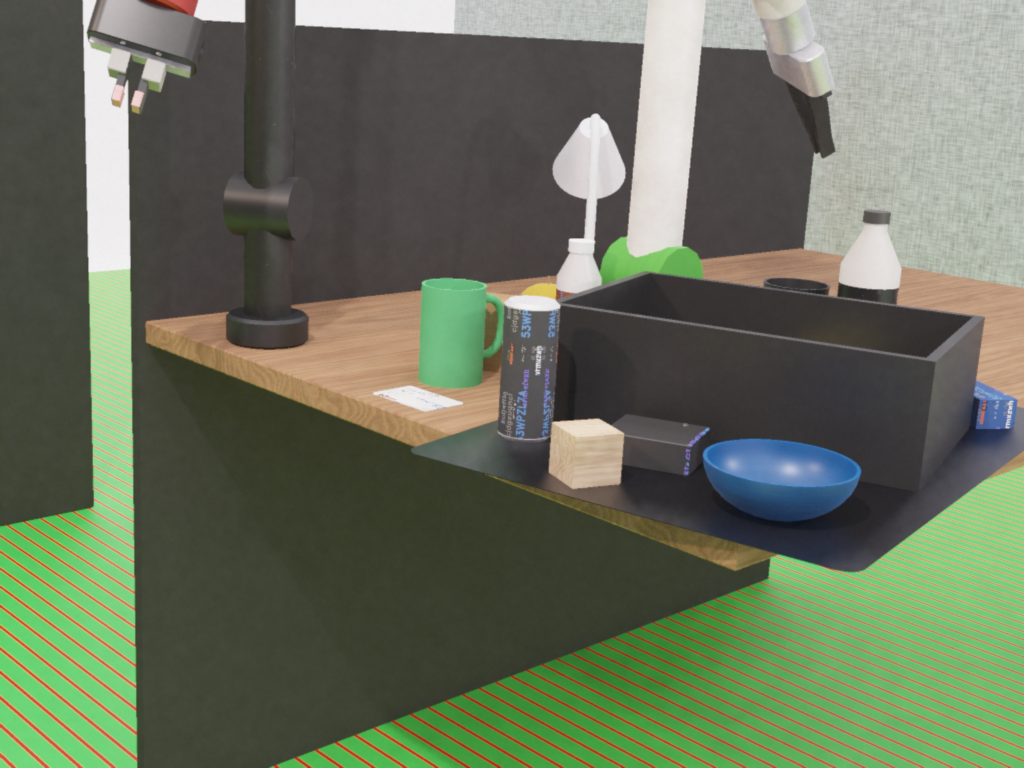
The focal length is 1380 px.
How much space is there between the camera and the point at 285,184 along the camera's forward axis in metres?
1.599

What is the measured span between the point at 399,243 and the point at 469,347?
54.6 centimetres

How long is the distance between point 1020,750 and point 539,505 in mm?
873

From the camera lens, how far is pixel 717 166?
247.4cm

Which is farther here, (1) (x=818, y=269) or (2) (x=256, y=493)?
(1) (x=818, y=269)

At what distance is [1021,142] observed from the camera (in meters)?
4.108

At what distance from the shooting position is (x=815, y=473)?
47.12 inches

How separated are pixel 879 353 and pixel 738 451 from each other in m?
0.155

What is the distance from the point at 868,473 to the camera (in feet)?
4.104

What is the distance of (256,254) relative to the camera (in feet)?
5.319

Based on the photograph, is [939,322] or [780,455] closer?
[780,455]

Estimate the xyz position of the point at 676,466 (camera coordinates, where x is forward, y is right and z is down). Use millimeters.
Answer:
(1242, 148, 74)

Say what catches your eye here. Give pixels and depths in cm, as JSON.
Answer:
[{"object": "bowl", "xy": [780, 470], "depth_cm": 121.0}, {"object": "box", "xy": [662, 444], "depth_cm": 124.3}]

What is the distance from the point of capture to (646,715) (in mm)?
2273

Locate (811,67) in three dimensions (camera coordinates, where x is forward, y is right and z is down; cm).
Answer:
(171.2, 37.2, -39.3)

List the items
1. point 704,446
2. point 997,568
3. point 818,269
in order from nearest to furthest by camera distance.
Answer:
point 704,446 < point 818,269 < point 997,568

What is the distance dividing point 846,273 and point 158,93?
0.854 metres

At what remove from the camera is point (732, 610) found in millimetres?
2715
